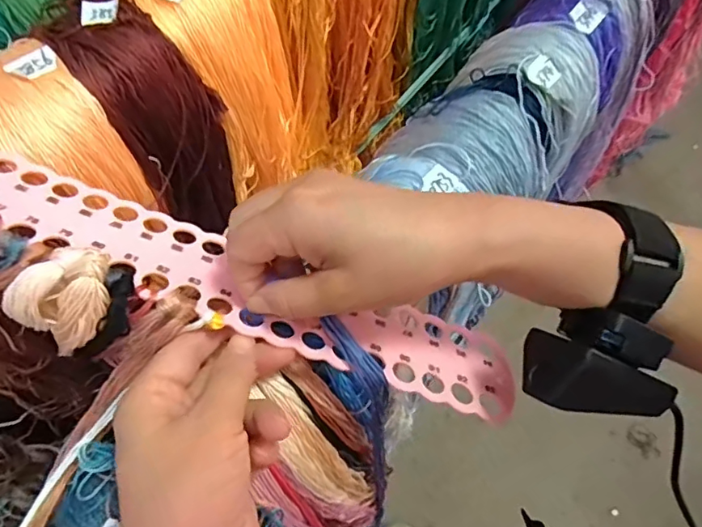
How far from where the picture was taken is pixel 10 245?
22.9 cm

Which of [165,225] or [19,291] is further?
[165,225]

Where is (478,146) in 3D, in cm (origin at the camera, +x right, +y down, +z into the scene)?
(7.6, -7.0, 32.3)

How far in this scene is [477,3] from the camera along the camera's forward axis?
0.560 m

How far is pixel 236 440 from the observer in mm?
202

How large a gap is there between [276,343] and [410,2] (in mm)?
354

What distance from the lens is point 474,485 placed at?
3.792 feet

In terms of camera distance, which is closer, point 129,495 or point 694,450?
point 129,495

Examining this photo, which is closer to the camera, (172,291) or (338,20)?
(172,291)

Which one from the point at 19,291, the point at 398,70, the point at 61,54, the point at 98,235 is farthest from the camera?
the point at 398,70

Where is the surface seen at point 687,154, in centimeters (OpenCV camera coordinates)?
(84.6, -27.4, 138.1)

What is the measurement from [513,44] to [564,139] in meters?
0.073

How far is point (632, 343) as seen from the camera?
229 mm

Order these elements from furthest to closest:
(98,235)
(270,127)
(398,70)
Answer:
1. (398,70)
2. (270,127)
3. (98,235)

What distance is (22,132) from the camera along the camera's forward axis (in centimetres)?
26.4

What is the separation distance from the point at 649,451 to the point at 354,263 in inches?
47.55

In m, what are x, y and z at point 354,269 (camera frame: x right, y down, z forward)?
(0.001, 0.002, 0.216)

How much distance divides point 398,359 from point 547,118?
0.661 ft

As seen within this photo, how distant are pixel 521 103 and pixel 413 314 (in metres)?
0.158

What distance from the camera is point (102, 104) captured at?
0.933 ft

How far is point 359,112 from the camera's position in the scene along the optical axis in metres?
0.493

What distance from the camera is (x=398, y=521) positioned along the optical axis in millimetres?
1127

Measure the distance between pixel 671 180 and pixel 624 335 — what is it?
137.9 centimetres
